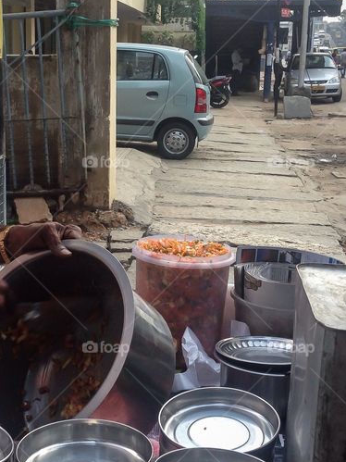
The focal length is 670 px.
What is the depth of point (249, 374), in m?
1.901
